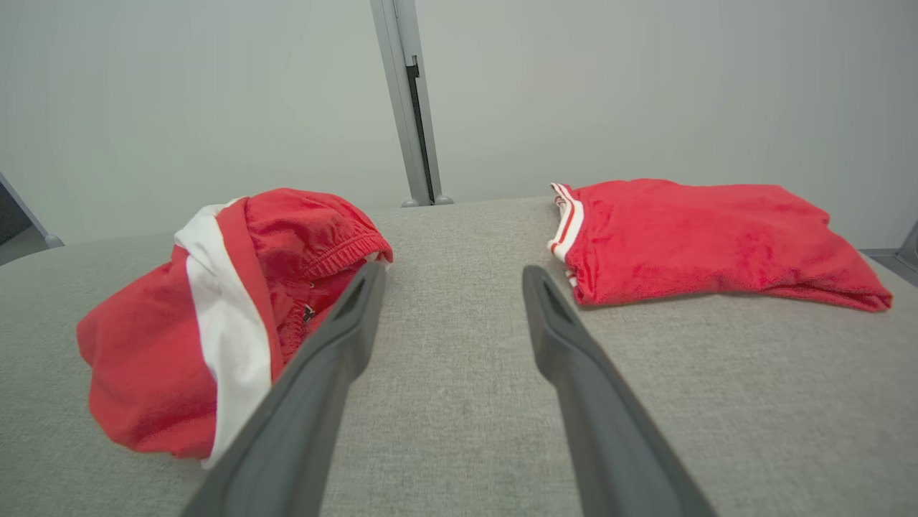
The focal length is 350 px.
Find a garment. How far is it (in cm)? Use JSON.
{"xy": [192, 338], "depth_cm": 16.0}
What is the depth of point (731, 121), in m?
0.589
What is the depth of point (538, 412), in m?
0.181
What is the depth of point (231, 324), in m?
0.167
